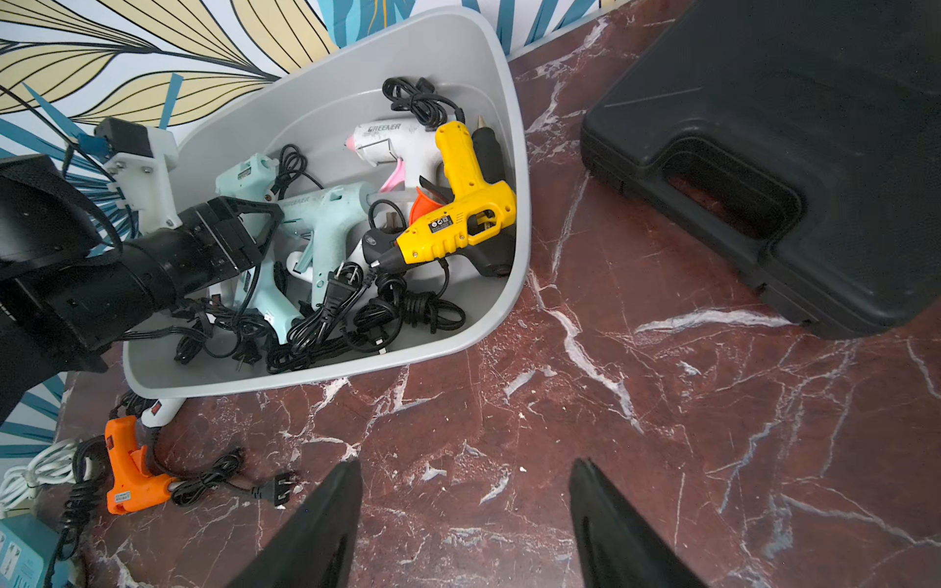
Dragging the black case at (x=776, y=109) to the right in the image: toward the centre or away from the centre?
Answer:
Away from the centre.
Is the plug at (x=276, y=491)'s pixel x-coordinate less than half the image width?
Answer:
Yes.
If the gripper sweeps from the far left of the camera view to the far right, does it pass the plug after or before passing its current position?
Answer:
Before.
